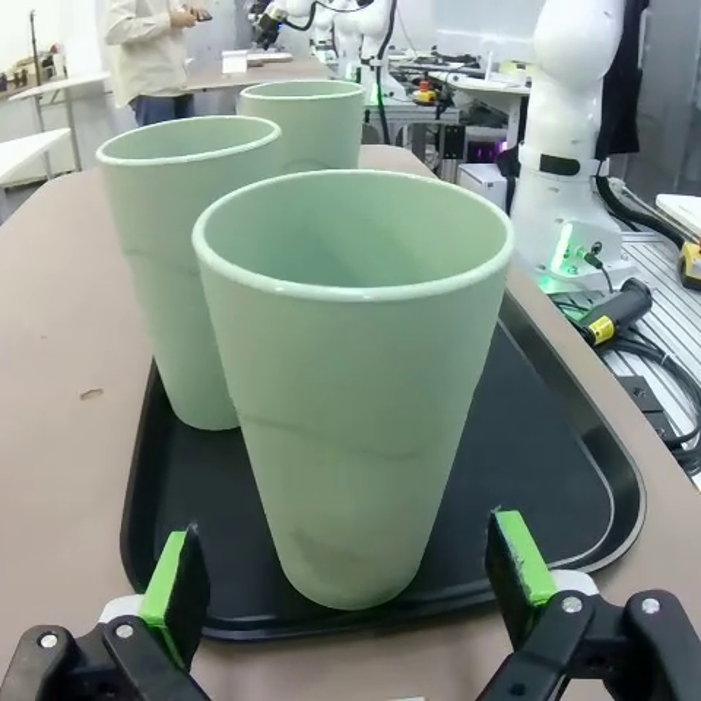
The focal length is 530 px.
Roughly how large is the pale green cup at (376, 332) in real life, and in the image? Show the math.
Actual size: about 13.4 cm
Edges: (336, 172), (427, 537)
Apparent size = sqrt((427 - 336)^2 + (537 - 172)^2) = 376 px
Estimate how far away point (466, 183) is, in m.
2.042
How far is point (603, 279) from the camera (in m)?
0.709
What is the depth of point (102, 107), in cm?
312.5
